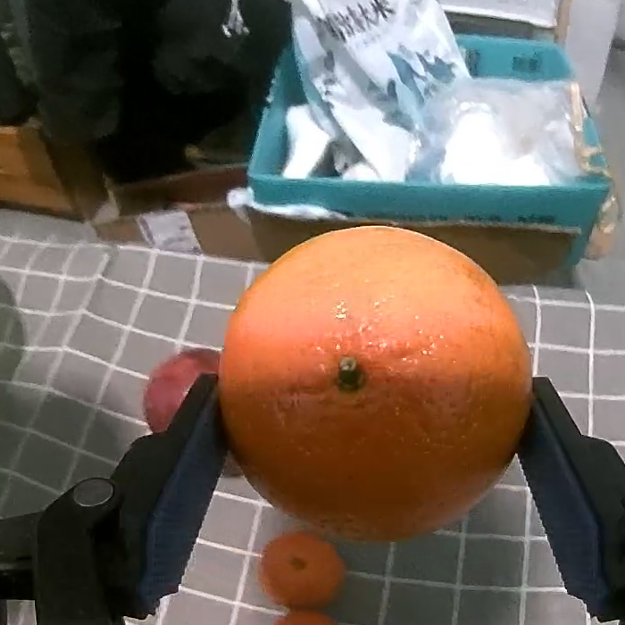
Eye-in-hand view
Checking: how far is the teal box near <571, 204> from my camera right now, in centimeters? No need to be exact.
51 centimeters
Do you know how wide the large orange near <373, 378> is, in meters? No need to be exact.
0.06 meters
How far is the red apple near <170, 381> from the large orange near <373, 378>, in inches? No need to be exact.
9 inches
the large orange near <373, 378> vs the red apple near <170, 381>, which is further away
The red apple
